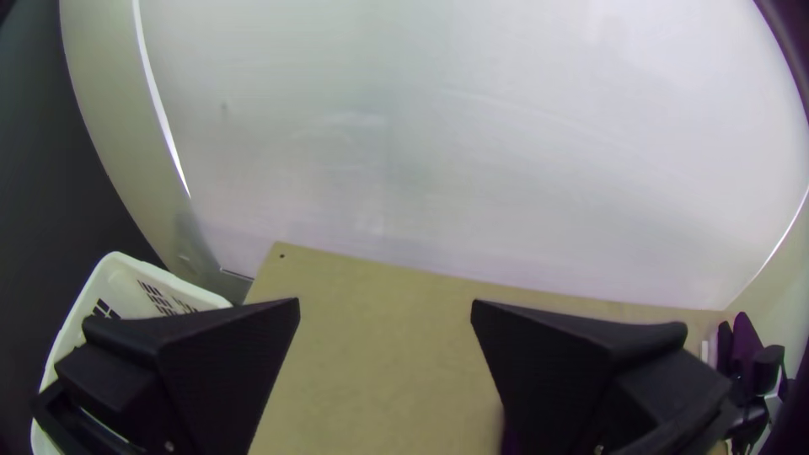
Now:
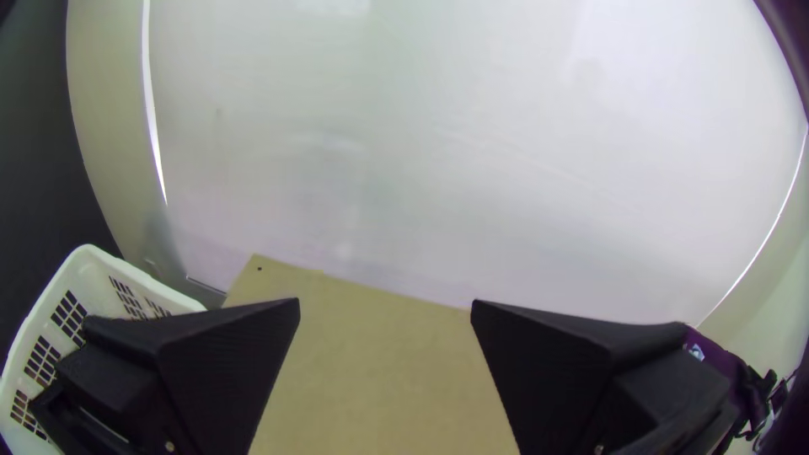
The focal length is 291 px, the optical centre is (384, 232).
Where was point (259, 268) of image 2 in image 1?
[282, 255]
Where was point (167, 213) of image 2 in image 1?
[193, 209]
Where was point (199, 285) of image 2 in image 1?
[233, 275]
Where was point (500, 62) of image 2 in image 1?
[510, 15]
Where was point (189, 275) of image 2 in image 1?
[222, 267]
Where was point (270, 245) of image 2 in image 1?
[297, 230]
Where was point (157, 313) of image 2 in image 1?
[185, 310]
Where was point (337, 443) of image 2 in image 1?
[361, 434]
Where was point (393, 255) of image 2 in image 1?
[421, 231]
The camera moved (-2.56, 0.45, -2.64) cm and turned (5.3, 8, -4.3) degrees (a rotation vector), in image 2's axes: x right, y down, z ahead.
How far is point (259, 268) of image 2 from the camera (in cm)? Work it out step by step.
Match in image 1: (282, 255)
Lens distortion: too large to triangulate
Depth ≈ 42.9 cm
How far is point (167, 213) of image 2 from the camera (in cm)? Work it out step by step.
Match in image 1: (193, 209)
Lens distortion: too large to triangulate
Depth ≈ 63.5 cm
